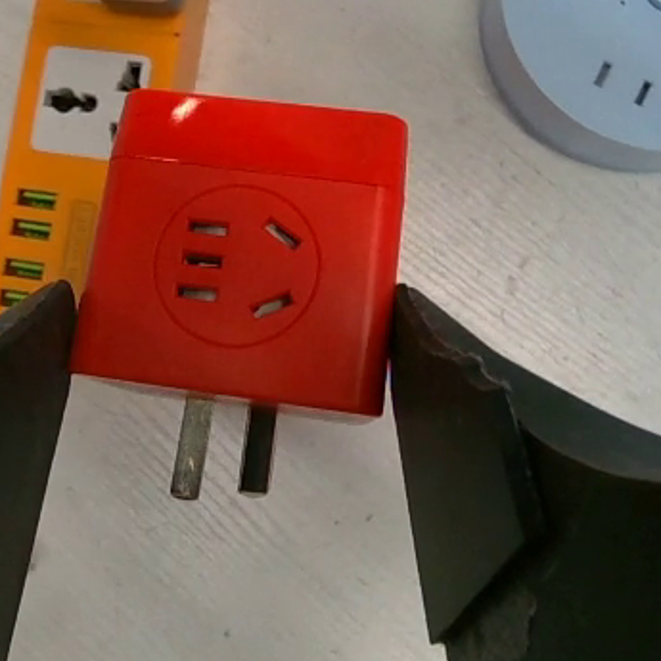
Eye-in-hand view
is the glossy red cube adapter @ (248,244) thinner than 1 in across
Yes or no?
No.
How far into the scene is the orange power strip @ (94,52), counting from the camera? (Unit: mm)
Roughly 233 mm.
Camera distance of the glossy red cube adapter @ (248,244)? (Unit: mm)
Roughly 140 mm.
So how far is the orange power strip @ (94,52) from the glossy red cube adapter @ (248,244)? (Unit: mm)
Roughly 120 mm.
